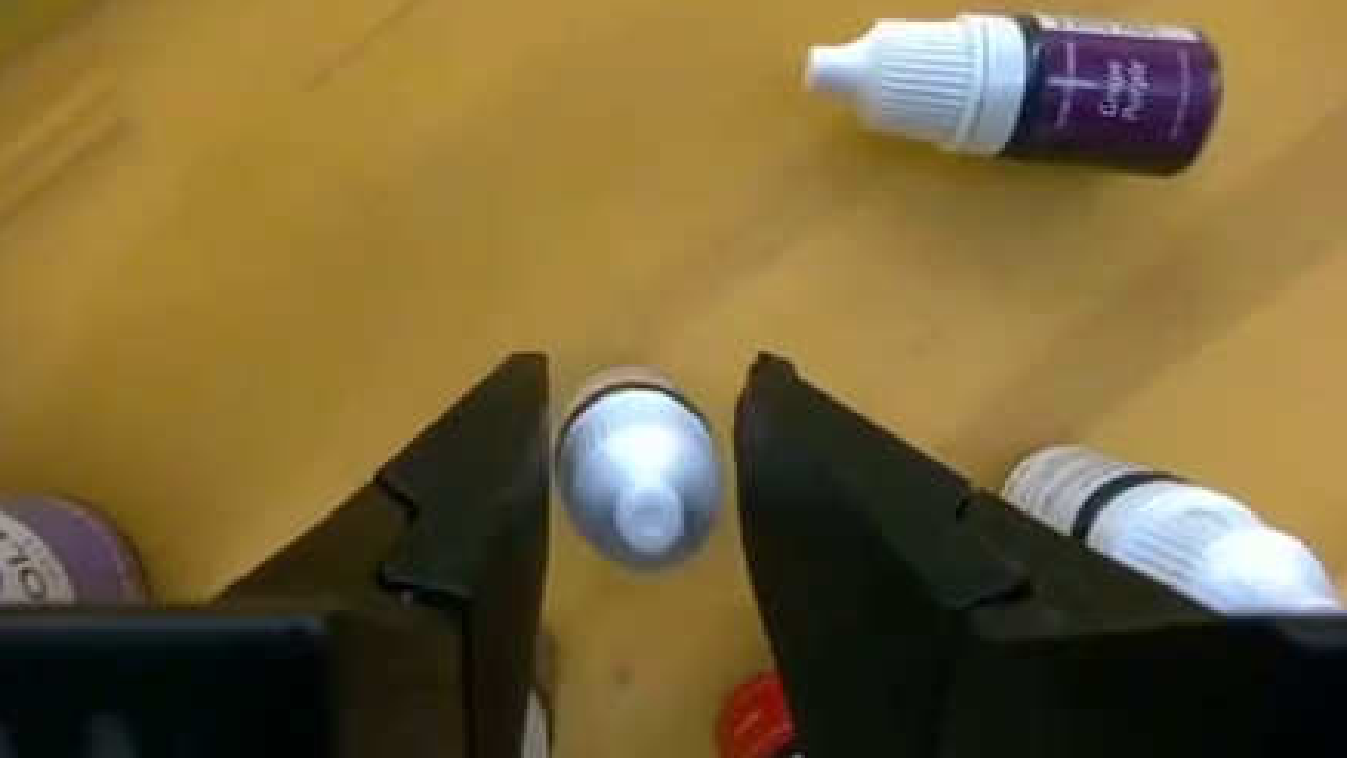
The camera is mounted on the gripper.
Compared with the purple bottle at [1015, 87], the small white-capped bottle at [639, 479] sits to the left in the photo.
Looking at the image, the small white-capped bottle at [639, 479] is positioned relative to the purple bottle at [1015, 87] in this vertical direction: down.
